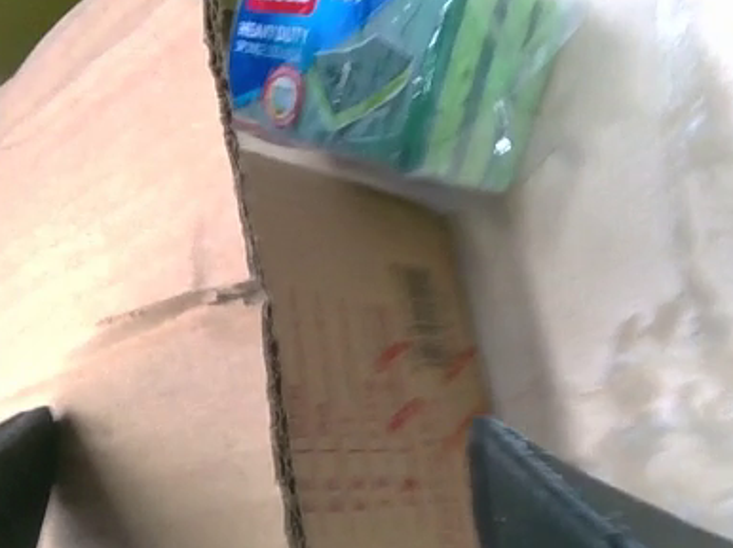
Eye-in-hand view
For 'the gripper does not have the sponge pack on its ___ side' to be inaccurate in the camera view, which word goes in the blank, right or left?
Answer: right
Would a small pan to the right move the box @ <242, 328> closer to the edge of the picture?
Answer: yes
Which side, left or right, should the arm veer to deliberately nudge the box @ <242, 328>?
Answer: left
